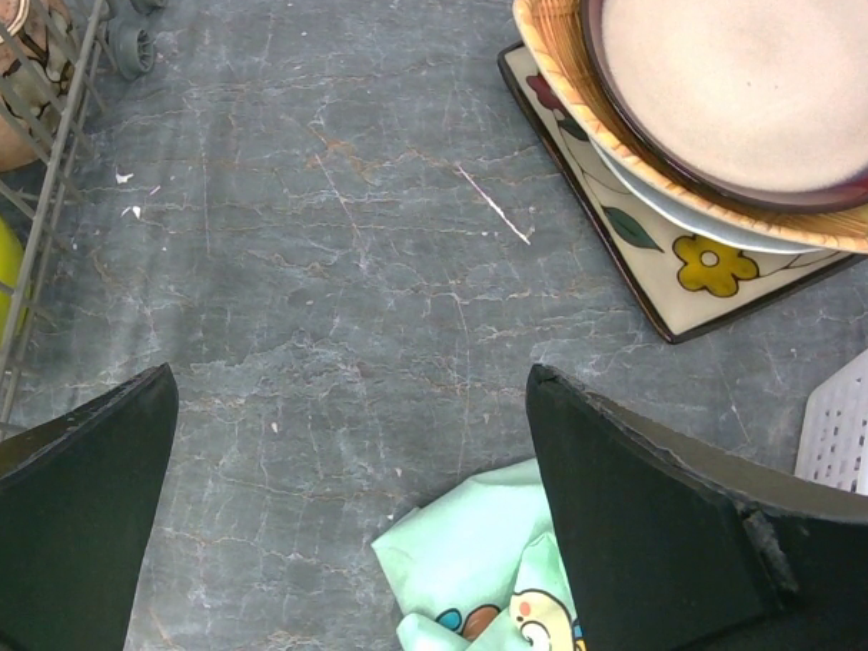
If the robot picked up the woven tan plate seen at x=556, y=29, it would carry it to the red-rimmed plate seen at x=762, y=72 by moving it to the right in the frame.
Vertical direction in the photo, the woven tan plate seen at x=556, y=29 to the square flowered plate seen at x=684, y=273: down.
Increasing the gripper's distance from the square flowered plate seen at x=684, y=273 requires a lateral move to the left.
